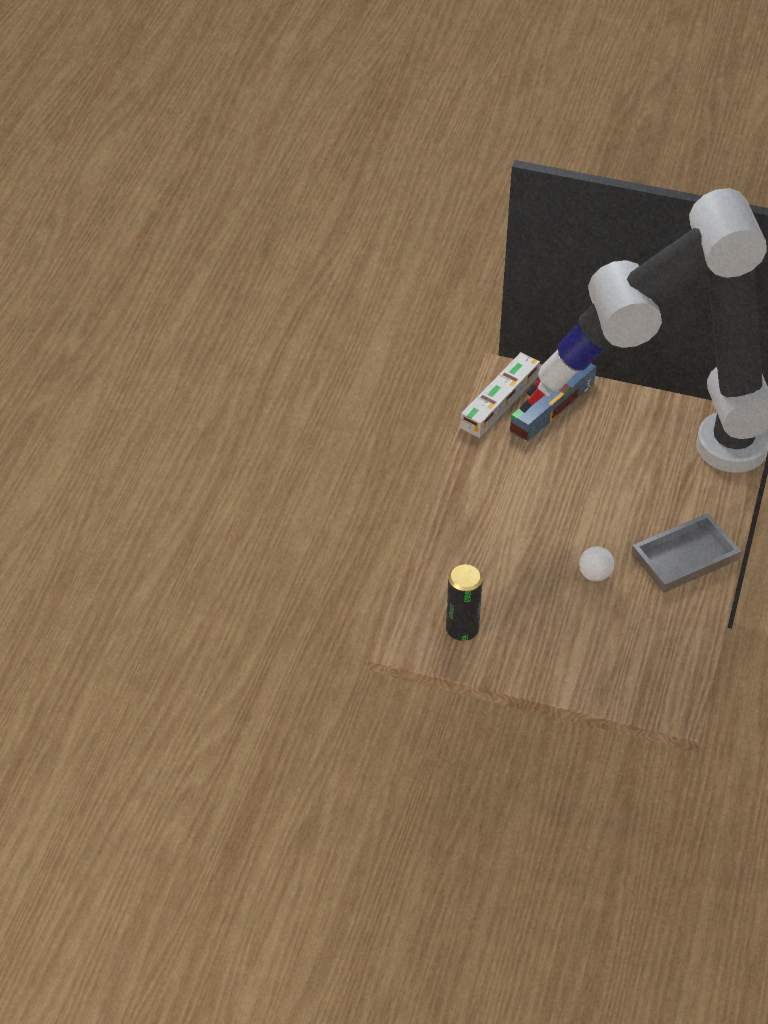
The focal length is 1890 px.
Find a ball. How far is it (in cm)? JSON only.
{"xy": [596, 564], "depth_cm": 303.9}
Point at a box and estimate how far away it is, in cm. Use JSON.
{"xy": [499, 395], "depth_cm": 331.0}
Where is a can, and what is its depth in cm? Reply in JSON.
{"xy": [464, 602], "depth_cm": 291.9}
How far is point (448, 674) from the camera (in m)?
2.953
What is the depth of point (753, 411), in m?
3.143
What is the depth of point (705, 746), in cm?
384.5
